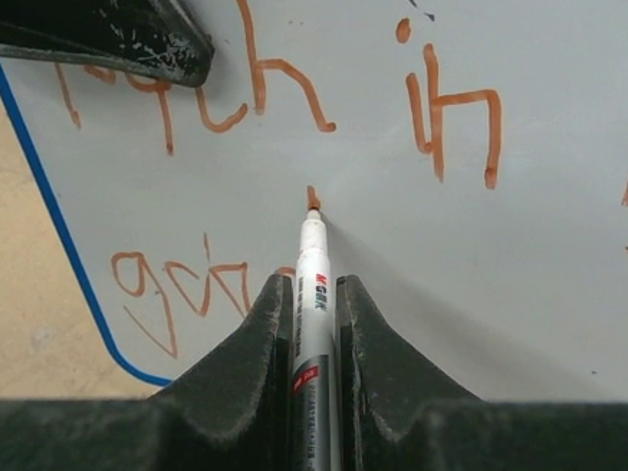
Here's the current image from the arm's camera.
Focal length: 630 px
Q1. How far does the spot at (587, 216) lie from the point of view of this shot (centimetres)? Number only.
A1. 17.6

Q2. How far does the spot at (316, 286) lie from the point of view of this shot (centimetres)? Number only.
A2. 15.2

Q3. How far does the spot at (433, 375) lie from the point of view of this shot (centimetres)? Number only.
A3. 10.1

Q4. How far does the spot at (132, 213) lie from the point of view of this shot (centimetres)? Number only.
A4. 23.5

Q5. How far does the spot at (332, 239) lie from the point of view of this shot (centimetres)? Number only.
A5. 21.2

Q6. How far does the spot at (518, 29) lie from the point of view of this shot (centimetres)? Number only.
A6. 15.1

